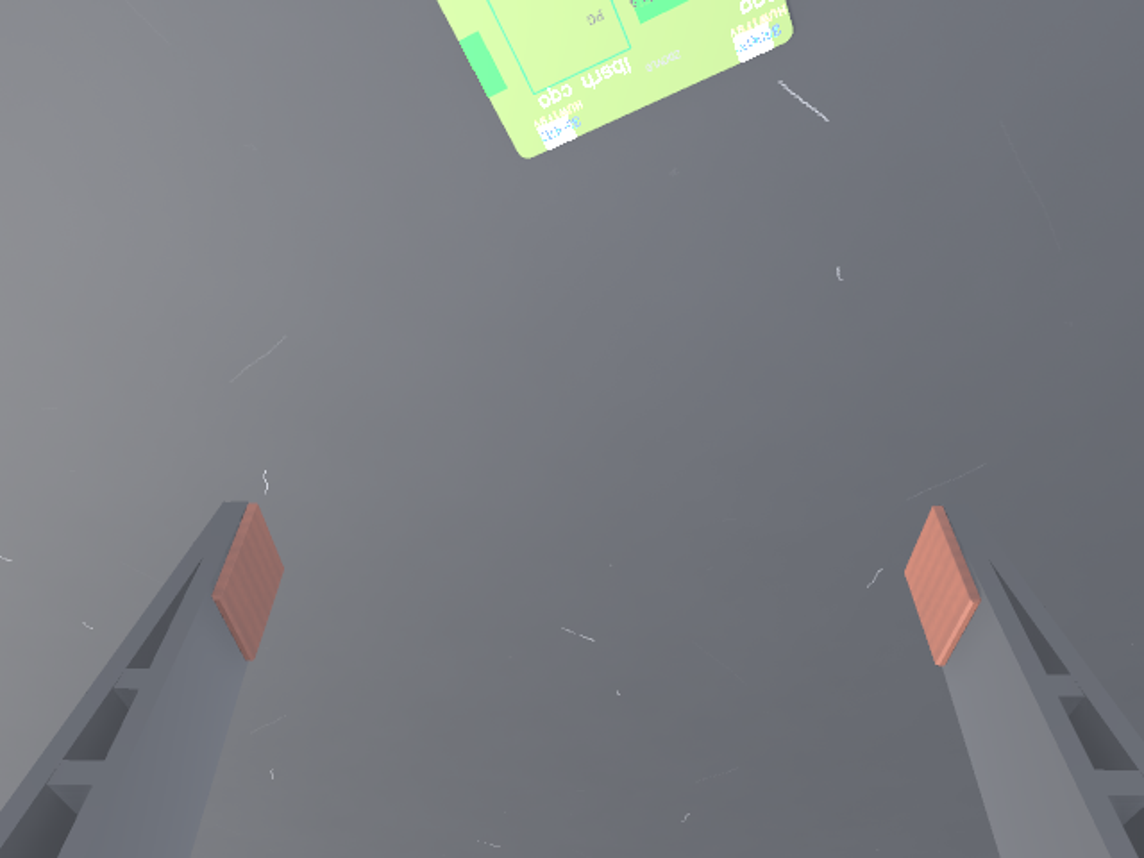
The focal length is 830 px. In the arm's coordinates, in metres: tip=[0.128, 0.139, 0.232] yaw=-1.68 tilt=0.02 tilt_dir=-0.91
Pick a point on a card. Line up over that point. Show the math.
Card: pixel (601, 56)
Where the gripper would land: (584, 100)
Error right in the picture ≈ 0.005 m
Error up in the picture ≈ 0.013 m
Picture right, in the arm's axes = (cos(yaw), sin(yaw)) = (cos(-1.68), sin(-1.68)) = (-0.109, -0.994)
Picture up, in the arm's axes = (-sin(yaw), cos(yaw)) = (0.994, -0.109)
Move = error right × picture right + error up × picture up = 0.005 × (-0.109, -0.994) + 0.013 × (0.994, -0.109) = (0.012, -0.006) m
New position = tip + move = (0.128, 0.139) + (0.012, -0.006) = (0.140, 0.133) m
Length of the move = √(0.012² + (-0.006)²) = 0.013 m
Lined up before moving (within 0.02 m)? 0.013 < 0.02, so yes
